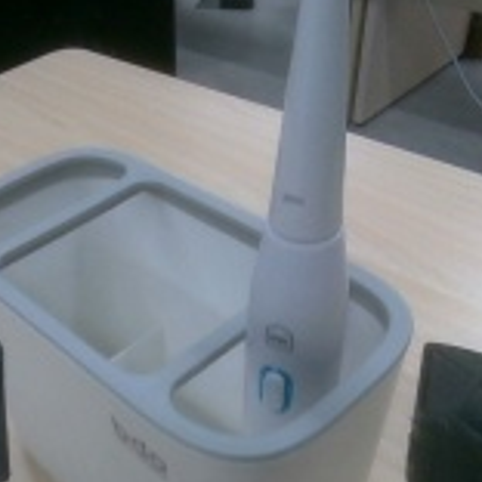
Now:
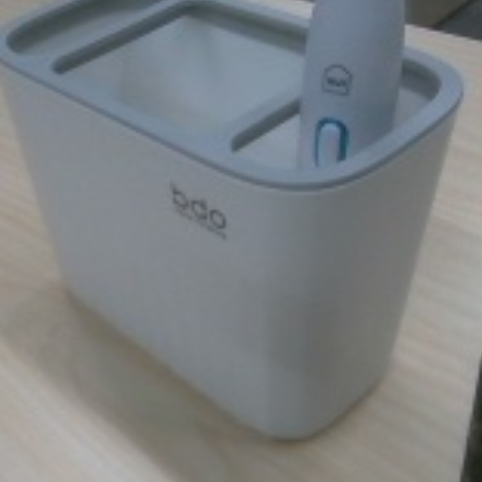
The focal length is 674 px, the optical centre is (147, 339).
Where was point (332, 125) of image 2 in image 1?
[275, 374]
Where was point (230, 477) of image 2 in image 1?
out of view
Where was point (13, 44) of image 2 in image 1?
out of view
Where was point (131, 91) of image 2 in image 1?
[85, 263]
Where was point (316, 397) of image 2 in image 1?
out of view
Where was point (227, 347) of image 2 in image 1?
out of view
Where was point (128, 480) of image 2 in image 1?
out of view
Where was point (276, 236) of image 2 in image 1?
out of view
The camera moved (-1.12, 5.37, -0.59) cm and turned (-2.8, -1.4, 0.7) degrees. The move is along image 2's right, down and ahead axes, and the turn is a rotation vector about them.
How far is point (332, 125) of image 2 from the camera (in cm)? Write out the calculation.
In image 1: (275, 374)
Lens distortion: small
Corrected for the turn = (275, 374) rotated by (2.8, 1.4, -0.7) degrees = (292, 339)
Disparity in y = 339 - 125 = 214 px
Pixels from centre = 339 - 339 = 0 px
Depth = (focal length * move down - pixels from centre * move ahead) / disparity = (674 * 5.37 - 0 * (-0.59)) / 214 = (3619.38 - 0) / 214 = 3619.38 / 214 = 16.9 cm
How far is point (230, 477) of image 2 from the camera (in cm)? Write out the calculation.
In image 1: out of view, so can't triangulate
Depth by eye ≈ 23.3 cm
